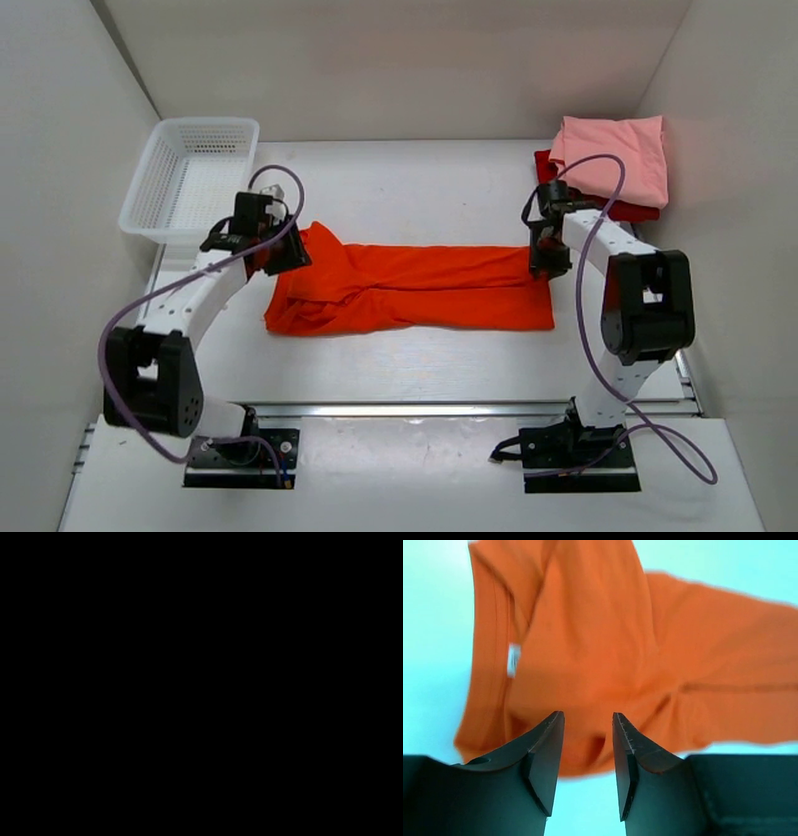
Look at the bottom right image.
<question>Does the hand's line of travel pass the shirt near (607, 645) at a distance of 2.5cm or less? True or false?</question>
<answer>false</answer>
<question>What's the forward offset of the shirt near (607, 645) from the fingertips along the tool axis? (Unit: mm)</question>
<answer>106mm</answer>
